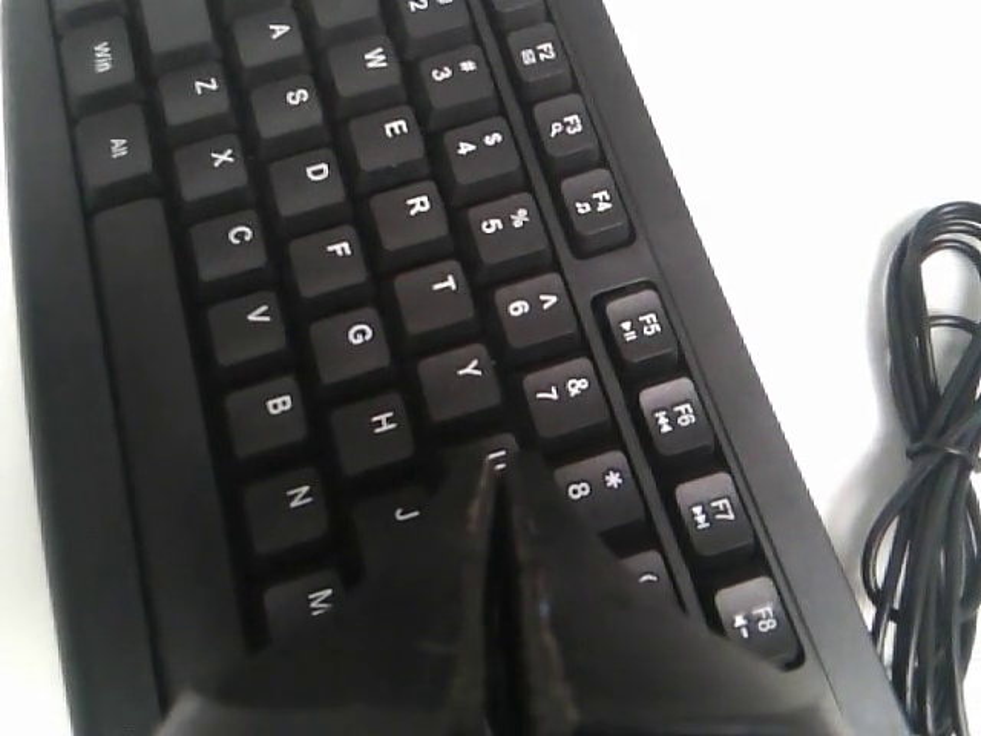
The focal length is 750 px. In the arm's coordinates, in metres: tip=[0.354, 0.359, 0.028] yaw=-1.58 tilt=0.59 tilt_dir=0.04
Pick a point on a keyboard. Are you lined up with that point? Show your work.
Keyboard: pixel (339, 244)
Where the gripper would land: (499, 545)
Error right in the picture ≈ -0.035 m
Error up in the picture ≈ 0.061 m
Picture right, in the arm's axes = (cos(yaw), sin(yaw)) = (cos(-1.58), sin(-1.58)) = (-0.009, -1.000)
Picture up, in the arm's axes = (-sin(yaw), cos(yaw)) = (1.000, -0.009)
Move = error right × picture right + error up × picture up = -0.035 × (-0.009, -1.000) + 0.061 × (1.000, -0.009) = (0.061, 0.034) m
Goal = tip + move = (0.354, 0.359) + (0.061, 0.034) = (0.415, 0.393) m
Length of the move = √(0.061² + 0.034²) = 0.070 m
Lined up (within 0.02 m)? 0.070 ≥ 0.02, so no
